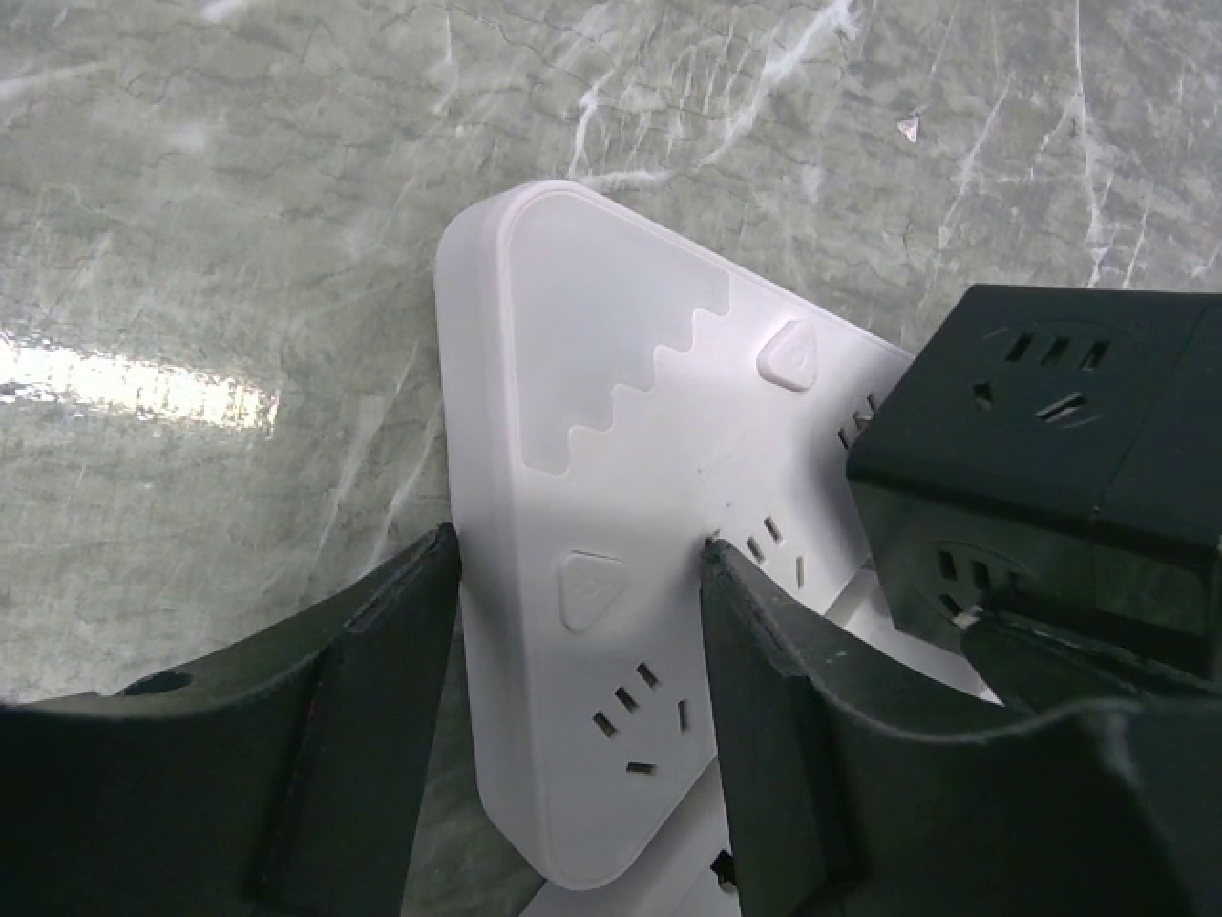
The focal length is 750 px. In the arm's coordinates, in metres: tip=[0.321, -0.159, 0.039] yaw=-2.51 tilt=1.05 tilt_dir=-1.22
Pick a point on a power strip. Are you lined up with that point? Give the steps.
Power strip: pixel (646, 400)
Spot straight below the gripper: (578, 552)
Error right in the image ≈ 0.006 m
Error up in the image ≈ 0.029 m
Image right, in the arm's axes = (cos(yaw), sin(yaw)) = (cos(-2.51), sin(-2.51)) = (-0.807, -0.590)
Image up, in the arm's axes = (-sin(yaw), cos(yaw)) = (0.590, -0.807)
Move = error right × image right + error up × image up = 0.006 × (-0.807, -0.590) + 0.029 × (0.590, -0.807) = (0.012, -0.027) m
Goal = tip + move = (0.321, -0.159) + (0.012, -0.027) = (0.333, -0.186) m
Distance to move = √(0.012² + (-0.027)²) = 0.030 m
Lined up (within 0.02 m)? 0.030 ≥ 0.02, so no
